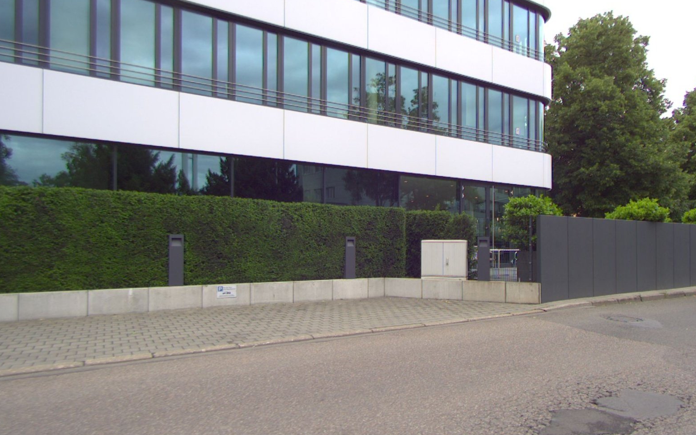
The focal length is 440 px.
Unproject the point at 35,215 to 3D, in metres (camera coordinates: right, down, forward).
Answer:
(-5.42, -0.03, 7.90)

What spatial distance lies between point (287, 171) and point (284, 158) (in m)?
19.5

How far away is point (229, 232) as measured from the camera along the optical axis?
9.45 m

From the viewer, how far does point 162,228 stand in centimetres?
888

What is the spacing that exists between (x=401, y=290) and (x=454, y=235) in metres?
1.93

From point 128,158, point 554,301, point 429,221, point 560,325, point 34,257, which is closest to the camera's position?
point 560,325

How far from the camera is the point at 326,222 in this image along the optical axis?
10.6 m

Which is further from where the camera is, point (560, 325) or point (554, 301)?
point (554, 301)

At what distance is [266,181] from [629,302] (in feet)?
78.1

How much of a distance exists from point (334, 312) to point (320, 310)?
396 mm

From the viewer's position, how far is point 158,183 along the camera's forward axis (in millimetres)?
30425

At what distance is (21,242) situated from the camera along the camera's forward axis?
25.5 feet

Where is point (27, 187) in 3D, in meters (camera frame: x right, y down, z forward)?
(-5.57, -0.48, 7.95)

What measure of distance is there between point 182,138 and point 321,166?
3.84m

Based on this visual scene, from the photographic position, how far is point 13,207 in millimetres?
7860

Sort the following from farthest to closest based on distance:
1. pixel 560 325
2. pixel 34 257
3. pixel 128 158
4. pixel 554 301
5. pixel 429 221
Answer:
pixel 128 158, pixel 429 221, pixel 554 301, pixel 34 257, pixel 560 325

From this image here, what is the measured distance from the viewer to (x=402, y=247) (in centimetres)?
1134

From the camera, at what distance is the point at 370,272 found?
36.8 feet

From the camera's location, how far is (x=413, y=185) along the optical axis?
3583 centimetres

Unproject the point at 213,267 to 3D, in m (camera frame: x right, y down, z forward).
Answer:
(-2.80, 1.00, 9.30)

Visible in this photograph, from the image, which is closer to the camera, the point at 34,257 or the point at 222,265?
the point at 34,257

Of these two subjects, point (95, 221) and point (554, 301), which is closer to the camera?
point (95, 221)

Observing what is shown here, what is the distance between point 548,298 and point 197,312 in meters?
7.37
